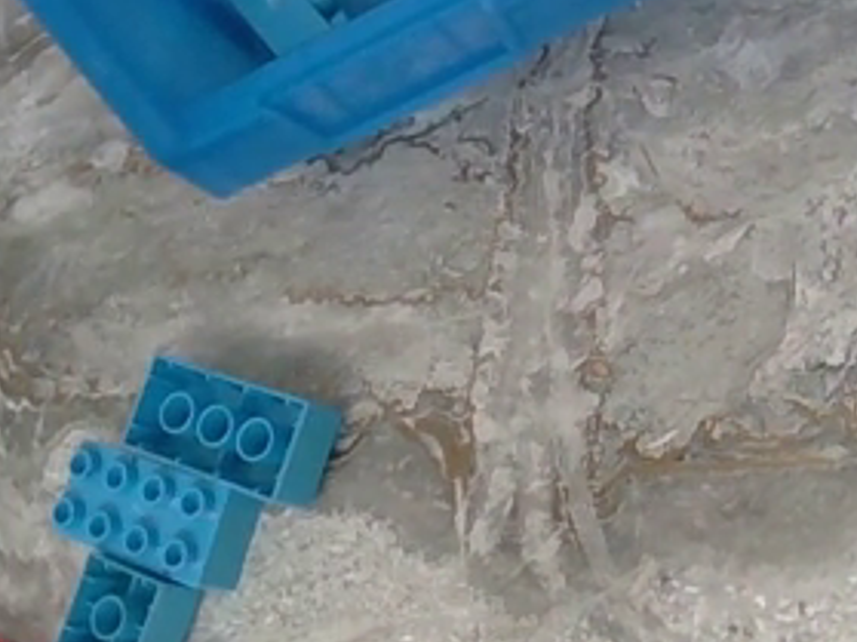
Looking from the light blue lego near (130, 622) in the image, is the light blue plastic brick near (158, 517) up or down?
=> Up.
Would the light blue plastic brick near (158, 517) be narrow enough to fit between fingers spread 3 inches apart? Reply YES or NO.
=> YES.
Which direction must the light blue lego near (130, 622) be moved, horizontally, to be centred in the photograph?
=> Right.
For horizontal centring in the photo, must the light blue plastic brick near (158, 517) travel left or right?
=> Right.
